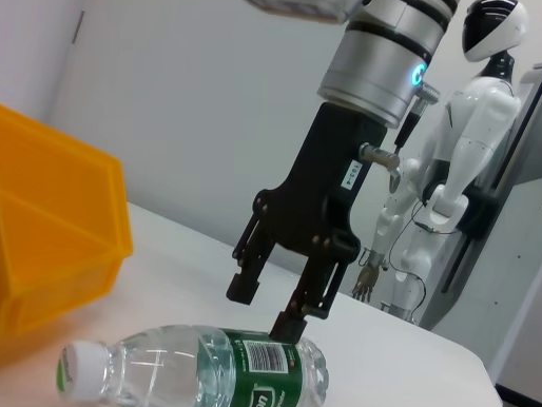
Comparing how far point (141,393) and point (85,211) are from the camera, the nearer is point (141,393).
Along the optical axis, point (448,315) lies beyond point (133,159) by 125.5 cm.
Depth-wise, of point (68,367) and point (150,66), the nearer is point (68,367).
Measured point to point, point (85,211) and point (68,367) are 15.1 cm apart.
Seen from the camera, point (537,163) lies at a depth of 196.7 cm.
The Euclidean distance from point (150,66) to point (141,393) measures 53.7 cm.
